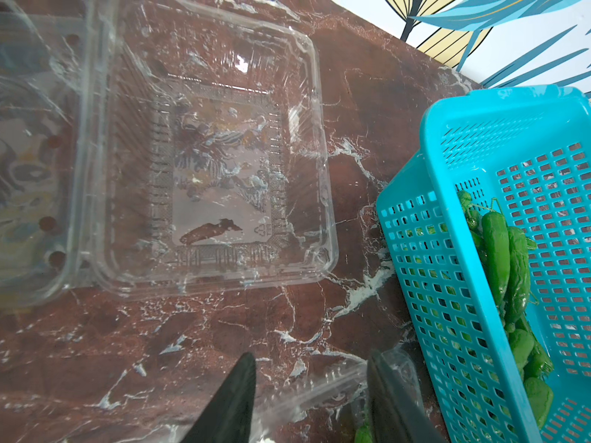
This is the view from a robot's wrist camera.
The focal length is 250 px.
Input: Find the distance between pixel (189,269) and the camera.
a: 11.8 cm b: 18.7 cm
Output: b
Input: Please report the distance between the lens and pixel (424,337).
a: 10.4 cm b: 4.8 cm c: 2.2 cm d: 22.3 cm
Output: d
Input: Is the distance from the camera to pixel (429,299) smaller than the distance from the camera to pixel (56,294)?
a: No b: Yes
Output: a
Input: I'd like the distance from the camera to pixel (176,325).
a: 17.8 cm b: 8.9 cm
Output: a
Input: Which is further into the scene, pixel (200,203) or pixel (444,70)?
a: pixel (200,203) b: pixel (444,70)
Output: b
